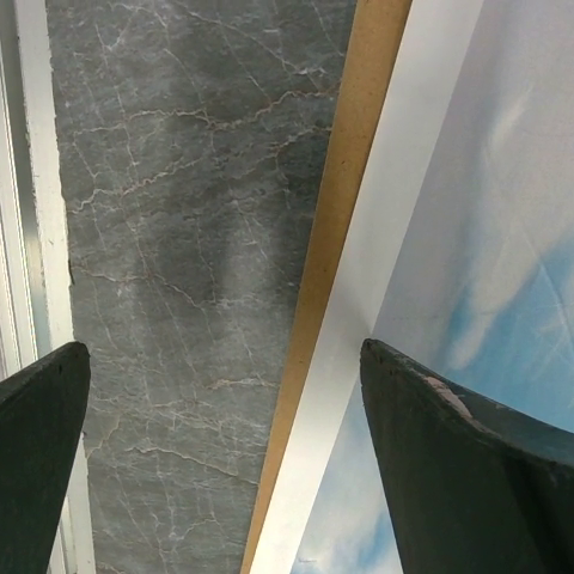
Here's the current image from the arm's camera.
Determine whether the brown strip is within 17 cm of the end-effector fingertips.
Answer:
yep
